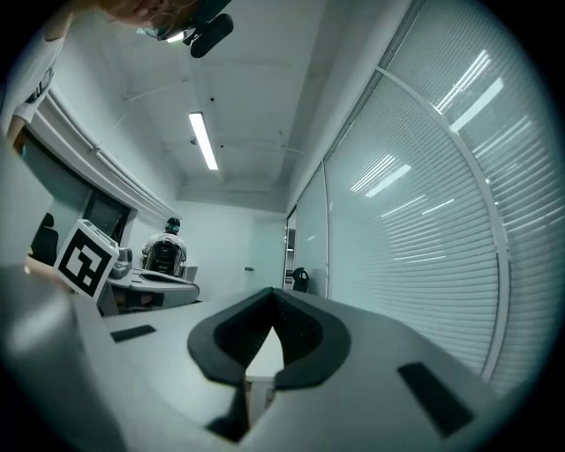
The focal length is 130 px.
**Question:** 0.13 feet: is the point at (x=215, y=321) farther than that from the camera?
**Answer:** Yes.

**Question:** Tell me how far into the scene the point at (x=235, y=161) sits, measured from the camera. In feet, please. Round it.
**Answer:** 10 feet.

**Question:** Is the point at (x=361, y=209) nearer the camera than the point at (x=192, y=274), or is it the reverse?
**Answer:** The point at (x=361, y=209).

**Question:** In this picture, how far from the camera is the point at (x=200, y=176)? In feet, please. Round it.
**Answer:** 12 feet.

